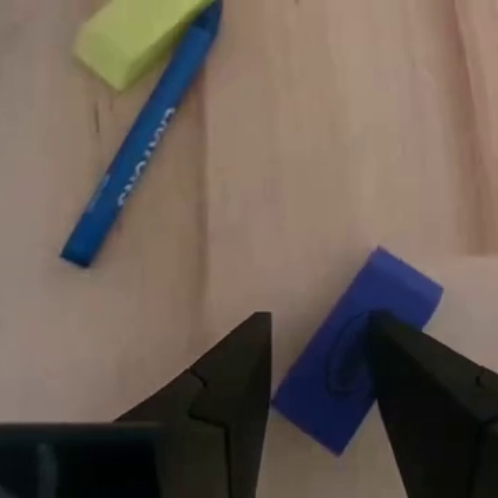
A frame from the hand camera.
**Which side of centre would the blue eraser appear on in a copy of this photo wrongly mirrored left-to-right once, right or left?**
left

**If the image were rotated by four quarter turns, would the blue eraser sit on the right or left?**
right

